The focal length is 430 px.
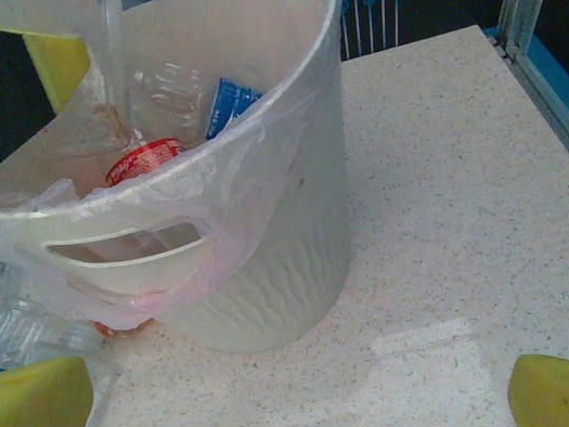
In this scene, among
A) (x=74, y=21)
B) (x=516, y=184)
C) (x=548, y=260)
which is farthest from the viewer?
(x=516, y=184)

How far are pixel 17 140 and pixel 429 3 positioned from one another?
0.568 m

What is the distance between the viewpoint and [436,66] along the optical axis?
59.0 cm

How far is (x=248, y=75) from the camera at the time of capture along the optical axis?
39.9cm

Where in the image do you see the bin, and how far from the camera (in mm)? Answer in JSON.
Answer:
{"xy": [270, 248], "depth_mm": 254}

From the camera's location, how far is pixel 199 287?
0.740 ft

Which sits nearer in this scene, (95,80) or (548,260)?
(95,80)

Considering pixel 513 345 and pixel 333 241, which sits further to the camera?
pixel 513 345

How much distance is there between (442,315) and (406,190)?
0.502 ft

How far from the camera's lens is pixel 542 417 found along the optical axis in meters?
0.081

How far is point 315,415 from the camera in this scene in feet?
1.260

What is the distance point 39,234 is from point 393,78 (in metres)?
0.526

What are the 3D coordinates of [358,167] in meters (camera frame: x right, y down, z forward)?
(0.091, -0.057, 0.525)

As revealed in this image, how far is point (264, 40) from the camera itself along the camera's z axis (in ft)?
1.188

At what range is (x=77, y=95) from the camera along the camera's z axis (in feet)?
1.116

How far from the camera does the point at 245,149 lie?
0.177 metres

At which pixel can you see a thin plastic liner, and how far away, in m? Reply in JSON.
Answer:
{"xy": [236, 190], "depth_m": 0.191}

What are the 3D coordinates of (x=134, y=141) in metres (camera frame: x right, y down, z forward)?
(-0.124, -0.060, 0.354)

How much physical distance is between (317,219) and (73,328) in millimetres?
313
